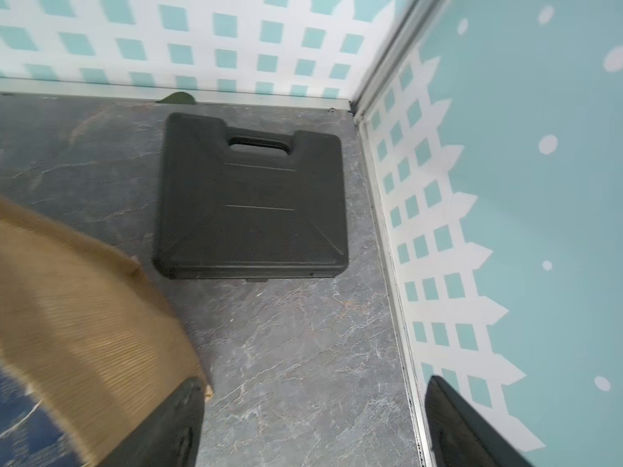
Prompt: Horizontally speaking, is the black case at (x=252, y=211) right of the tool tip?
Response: no

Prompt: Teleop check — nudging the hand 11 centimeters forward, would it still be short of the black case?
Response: yes

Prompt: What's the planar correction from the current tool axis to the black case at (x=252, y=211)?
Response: 8.0 centimeters to the left; 3.4 centimeters down

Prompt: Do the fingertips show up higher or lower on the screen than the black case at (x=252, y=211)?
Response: lower

